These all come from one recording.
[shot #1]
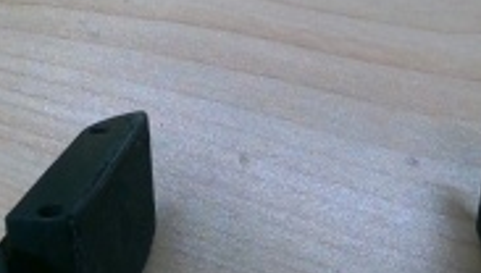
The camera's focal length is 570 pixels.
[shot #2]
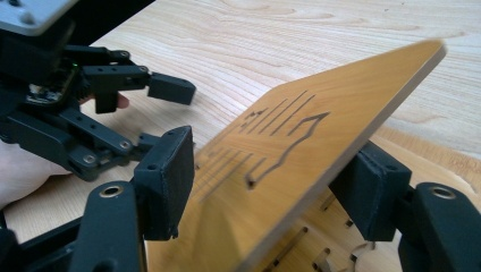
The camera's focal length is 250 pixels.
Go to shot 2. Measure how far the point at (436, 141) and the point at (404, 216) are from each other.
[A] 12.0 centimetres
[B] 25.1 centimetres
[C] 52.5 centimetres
A

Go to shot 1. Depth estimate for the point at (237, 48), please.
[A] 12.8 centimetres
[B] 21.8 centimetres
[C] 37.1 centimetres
A

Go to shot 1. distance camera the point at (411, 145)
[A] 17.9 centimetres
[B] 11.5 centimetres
B

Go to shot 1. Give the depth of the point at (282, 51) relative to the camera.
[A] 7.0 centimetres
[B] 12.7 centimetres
B

